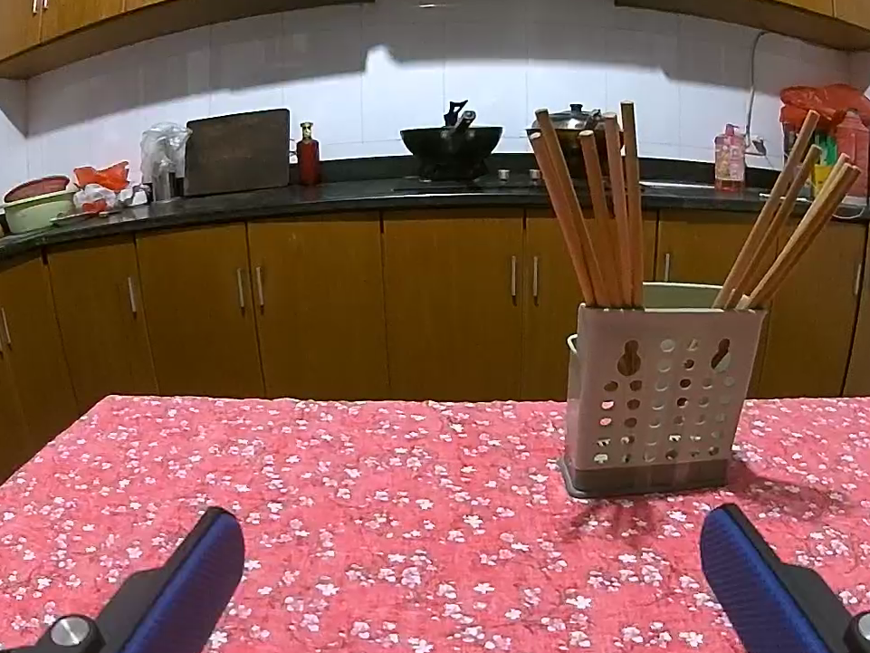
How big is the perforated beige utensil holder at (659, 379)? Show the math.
Physical span ≈ 15.6 cm
Edges: (658, 491), (669, 283)
Span in the image = √((669 − 658)² + (491 − 283)²) = 208 px
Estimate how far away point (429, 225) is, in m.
1.448
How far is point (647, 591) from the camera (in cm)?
29.8
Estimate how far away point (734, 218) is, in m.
1.476
